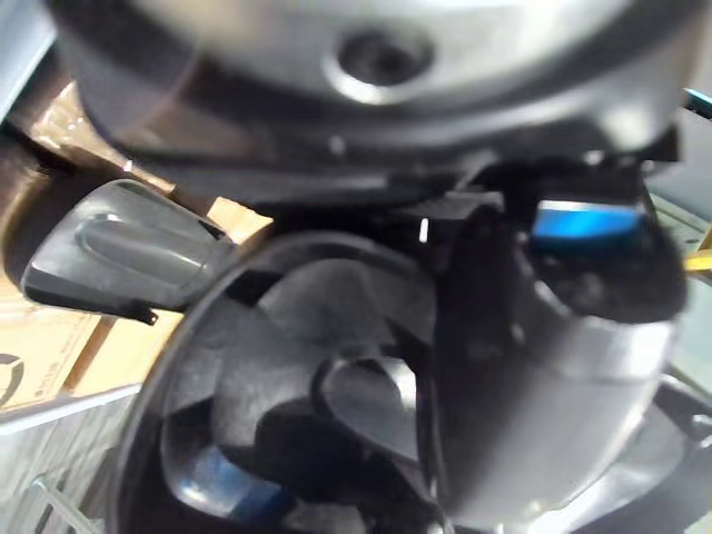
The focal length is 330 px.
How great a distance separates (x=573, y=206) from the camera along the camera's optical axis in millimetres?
49

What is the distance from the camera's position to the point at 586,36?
0.038 meters

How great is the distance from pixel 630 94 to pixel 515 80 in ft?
0.052

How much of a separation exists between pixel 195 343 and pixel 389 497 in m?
0.082

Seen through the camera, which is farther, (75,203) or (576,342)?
(75,203)

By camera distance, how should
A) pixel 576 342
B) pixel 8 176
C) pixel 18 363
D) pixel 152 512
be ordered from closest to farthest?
pixel 576 342
pixel 152 512
pixel 8 176
pixel 18 363

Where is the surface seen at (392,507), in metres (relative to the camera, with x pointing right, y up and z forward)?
(0.007, -0.076, 0.115)

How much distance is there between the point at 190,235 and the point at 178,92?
1.485 ft

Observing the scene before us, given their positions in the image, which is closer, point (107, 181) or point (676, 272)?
point (676, 272)

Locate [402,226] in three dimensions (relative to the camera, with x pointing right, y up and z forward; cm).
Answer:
(0.8, 1.6, 8.7)

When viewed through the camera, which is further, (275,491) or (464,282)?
(275,491)

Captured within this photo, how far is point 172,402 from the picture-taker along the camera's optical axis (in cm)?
9.0

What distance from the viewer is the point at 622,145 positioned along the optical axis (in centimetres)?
4.8

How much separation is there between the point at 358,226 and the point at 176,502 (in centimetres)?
9.5

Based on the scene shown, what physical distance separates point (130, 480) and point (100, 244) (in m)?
0.347

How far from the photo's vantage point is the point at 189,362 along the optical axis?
3.51 inches

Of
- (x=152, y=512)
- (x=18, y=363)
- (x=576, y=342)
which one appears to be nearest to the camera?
(x=576, y=342)

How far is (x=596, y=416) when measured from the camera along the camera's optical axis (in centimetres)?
4.8

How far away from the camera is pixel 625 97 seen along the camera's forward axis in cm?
4.3

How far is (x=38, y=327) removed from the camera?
0.357 metres

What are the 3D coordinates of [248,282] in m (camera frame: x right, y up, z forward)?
(-0.032, 0.001, 0.086)

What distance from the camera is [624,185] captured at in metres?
0.049
